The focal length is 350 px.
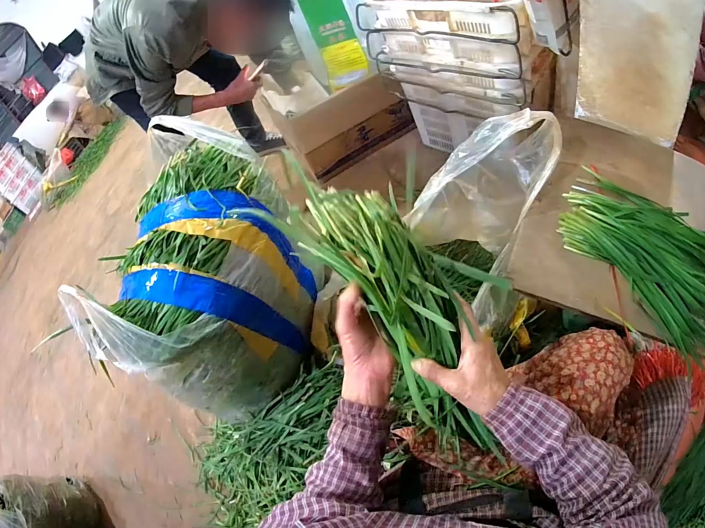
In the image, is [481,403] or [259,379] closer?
[481,403]

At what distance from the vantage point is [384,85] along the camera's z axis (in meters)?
1.059

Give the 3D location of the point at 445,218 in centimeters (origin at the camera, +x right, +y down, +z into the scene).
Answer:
(19.9, -9.6, 71.4)

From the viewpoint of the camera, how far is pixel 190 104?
3.093ft

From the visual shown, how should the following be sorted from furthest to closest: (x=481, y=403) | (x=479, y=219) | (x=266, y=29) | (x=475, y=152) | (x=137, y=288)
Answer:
(x=266, y=29)
(x=479, y=219)
(x=137, y=288)
(x=475, y=152)
(x=481, y=403)

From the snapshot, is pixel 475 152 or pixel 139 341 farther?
pixel 475 152

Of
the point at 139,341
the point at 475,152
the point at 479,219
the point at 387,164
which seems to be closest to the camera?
the point at 139,341

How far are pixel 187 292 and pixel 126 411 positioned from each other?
971 mm

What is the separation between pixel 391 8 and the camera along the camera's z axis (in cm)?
73.1

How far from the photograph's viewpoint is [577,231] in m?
0.462

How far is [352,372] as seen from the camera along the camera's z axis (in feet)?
1.244

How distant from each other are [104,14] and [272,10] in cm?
60.6

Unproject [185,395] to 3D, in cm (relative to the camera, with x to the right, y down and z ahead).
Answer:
(-35.0, 28.4, 63.3)

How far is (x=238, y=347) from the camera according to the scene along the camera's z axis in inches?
23.02

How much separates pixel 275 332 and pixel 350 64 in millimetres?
1003

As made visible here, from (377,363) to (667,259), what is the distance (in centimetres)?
48.7

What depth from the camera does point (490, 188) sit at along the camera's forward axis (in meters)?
0.634

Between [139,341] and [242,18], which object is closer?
[139,341]

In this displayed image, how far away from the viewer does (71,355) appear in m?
1.352

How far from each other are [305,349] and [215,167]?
46.5 centimetres

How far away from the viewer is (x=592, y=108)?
0.584 meters

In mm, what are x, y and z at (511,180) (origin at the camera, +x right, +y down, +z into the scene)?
(330, -169, 646)

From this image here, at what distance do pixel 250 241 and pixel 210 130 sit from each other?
0.255 metres
